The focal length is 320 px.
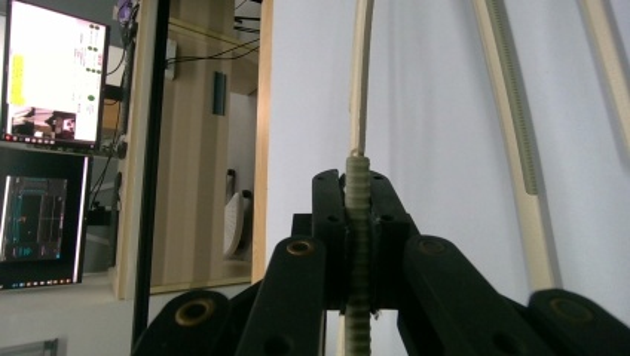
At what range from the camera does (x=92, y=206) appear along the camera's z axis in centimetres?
168.0

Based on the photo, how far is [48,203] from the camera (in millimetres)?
1486

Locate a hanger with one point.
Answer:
(357, 223)

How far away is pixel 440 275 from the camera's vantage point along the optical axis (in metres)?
0.064

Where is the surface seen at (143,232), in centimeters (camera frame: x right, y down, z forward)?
(-54.7, 17.3, 101.9)

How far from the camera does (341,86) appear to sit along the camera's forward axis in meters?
0.374

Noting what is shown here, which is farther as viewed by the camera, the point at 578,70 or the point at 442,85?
the point at 442,85

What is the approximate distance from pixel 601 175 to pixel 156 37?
1.251 metres

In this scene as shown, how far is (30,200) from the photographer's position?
1.452 m

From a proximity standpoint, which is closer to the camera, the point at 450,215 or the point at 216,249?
the point at 450,215

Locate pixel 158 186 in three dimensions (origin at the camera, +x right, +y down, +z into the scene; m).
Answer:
(-0.665, 0.035, 1.358)

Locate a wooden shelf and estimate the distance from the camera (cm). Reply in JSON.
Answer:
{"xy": [201, 149], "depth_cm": 147.4}

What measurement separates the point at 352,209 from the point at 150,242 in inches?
43.25

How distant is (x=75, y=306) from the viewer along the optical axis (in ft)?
4.186

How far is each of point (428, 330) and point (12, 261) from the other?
1.942m

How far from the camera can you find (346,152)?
357 millimetres

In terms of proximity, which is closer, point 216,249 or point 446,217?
point 446,217

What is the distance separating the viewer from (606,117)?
17.6 cm

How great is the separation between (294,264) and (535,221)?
191 millimetres
